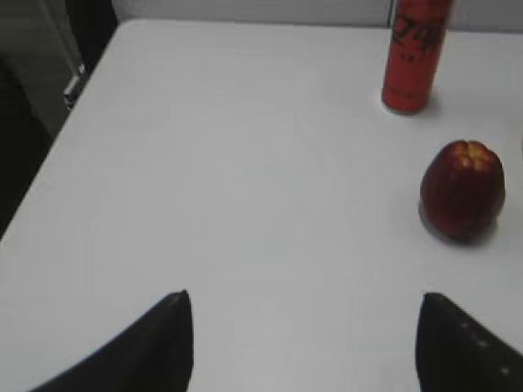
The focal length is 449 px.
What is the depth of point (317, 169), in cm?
48.4
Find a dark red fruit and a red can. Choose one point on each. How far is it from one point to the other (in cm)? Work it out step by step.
Dark red fruit: pixel (462, 190), depth ~ 39.0 cm
Red can: pixel (415, 55), depth ~ 47.8 cm
Difference in the image plane ~ 14.7 cm
Depth difference = 47.8 - 39.0 = 8.8 cm
Straight-line distance = sqrt(difference in the image plane**2 + depth difference**2) = sqrt(14.7**2 + 8.8**2) = 17.1 cm
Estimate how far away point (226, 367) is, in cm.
35.1
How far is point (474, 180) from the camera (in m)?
0.386
